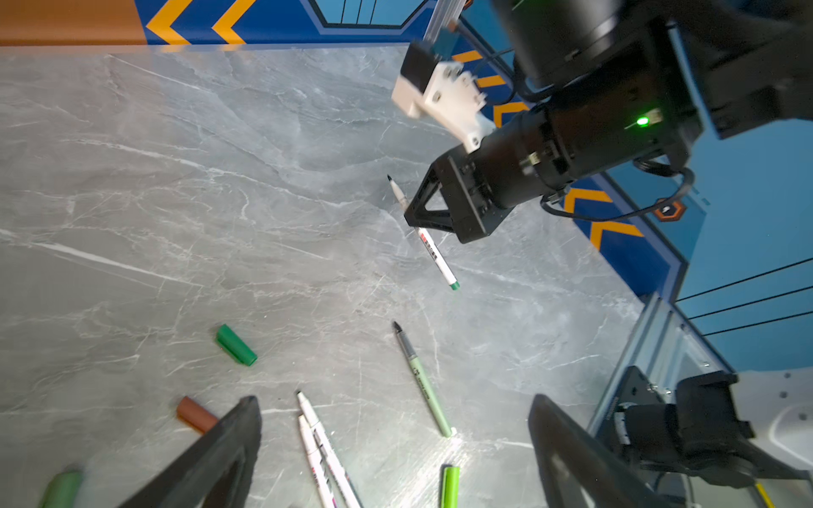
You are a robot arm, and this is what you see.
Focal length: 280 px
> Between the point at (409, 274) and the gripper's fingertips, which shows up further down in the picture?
The gripper's fingertips.
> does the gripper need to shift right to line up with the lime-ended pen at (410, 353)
Yes.
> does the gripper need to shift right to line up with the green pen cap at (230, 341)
No.
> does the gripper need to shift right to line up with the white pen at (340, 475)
No.
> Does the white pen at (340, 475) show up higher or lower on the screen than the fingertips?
Lower.
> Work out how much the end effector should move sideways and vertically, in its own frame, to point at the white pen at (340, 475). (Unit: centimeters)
Left: 4.6 cm, then down: 18.4 cm.
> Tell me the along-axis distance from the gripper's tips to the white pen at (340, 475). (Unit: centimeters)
7.6 cm.
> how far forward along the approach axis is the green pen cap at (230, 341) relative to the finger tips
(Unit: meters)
0.135 m.
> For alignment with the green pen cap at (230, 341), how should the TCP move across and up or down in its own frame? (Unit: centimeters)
Left: 14.7 cm, then down: 9.7 cm.
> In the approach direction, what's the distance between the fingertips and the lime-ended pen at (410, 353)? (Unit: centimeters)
17.4 cm.
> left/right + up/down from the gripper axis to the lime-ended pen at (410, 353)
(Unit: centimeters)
Right: 1.9 cm, then down: 15.3 cm.
